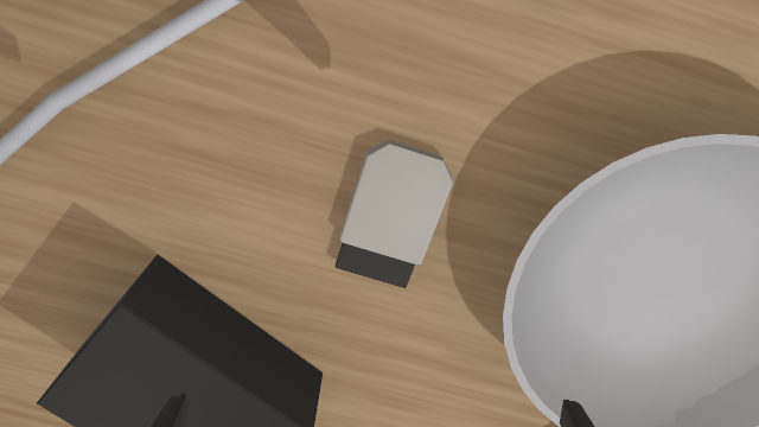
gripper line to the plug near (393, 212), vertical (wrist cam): 0.8 cm up
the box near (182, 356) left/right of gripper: Left
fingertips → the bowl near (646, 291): 14.1 cm
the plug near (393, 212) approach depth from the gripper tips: 9.2 cm
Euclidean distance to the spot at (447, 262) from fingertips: 10.4 cm
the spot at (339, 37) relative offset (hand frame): 1.3 cm left, then 6.7 cm up, then 10.2 cm forward
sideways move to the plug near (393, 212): 0.6 cm right
